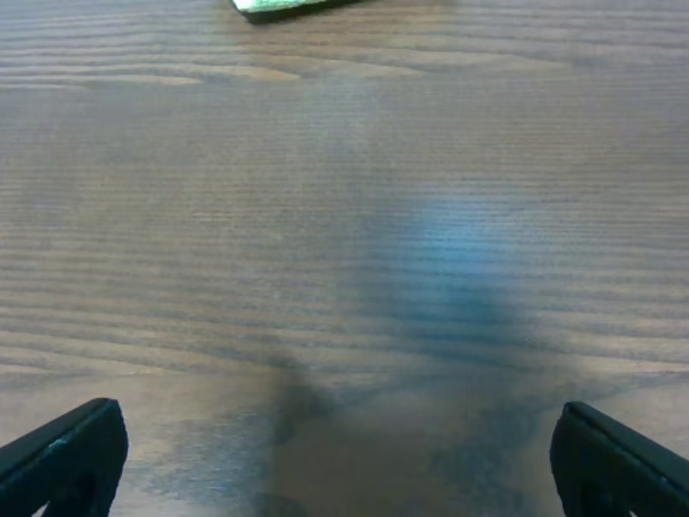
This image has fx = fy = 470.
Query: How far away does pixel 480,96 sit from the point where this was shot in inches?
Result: 10.4 inches
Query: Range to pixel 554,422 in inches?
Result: 6.9 inches
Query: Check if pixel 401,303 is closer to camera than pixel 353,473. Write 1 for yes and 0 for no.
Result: 0
